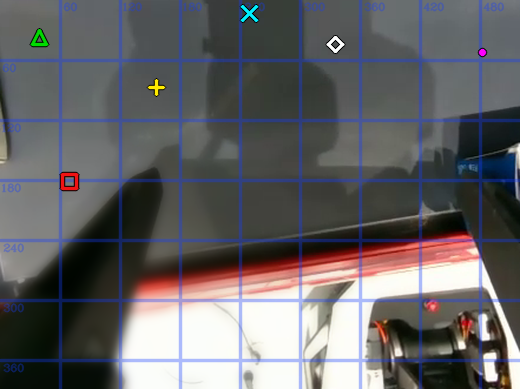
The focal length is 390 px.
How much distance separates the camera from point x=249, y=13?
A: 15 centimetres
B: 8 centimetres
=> A
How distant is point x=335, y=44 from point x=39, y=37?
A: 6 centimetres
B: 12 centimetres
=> B
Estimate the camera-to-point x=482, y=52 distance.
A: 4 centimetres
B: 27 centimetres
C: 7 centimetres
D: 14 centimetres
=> D
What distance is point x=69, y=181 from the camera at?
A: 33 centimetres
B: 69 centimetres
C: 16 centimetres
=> C
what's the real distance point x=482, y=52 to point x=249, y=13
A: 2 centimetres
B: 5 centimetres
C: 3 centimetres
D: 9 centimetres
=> D
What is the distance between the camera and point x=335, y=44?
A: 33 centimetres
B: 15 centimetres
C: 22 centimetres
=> B
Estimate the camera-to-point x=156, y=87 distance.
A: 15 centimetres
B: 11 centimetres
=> A
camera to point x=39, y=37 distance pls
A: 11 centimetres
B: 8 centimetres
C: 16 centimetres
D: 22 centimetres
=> C
